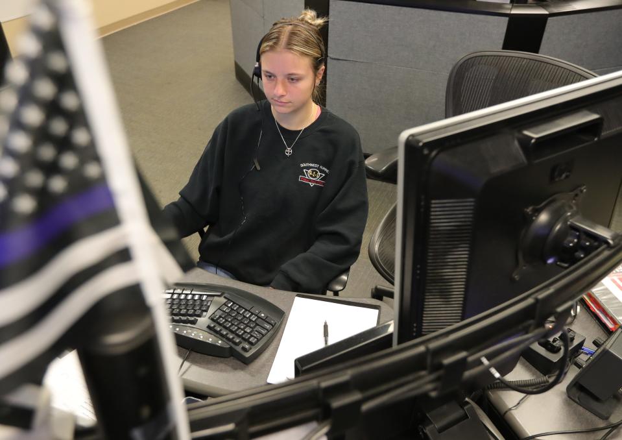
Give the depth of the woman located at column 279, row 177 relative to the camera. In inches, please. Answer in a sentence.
The woman located at column 279, row 177 appears at a camera distance of 90.8 in.
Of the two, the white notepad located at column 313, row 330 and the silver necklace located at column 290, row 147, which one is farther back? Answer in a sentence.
When the white notepad located at column 313, row 330 and the silver necklace located at column 290, row 147 are compared by camera distance, the farther is the silver necklace.
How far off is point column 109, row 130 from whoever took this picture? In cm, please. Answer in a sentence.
Along the camera's viewing axis, point column 109, row 130 is 102.3 cm out.
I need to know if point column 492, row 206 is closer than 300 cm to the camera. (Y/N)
Y
